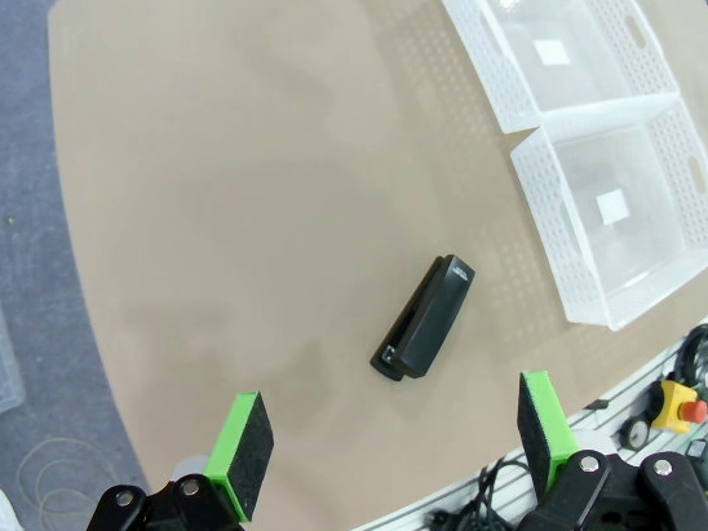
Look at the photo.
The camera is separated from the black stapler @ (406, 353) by 365 mm.
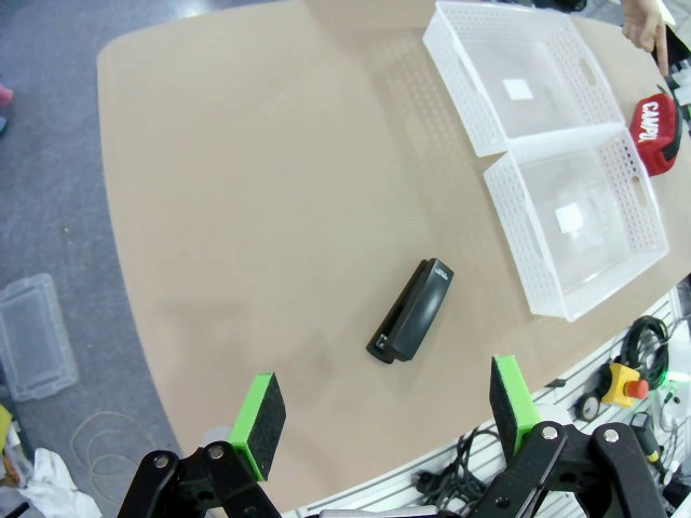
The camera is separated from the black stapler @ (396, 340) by 365 mm.
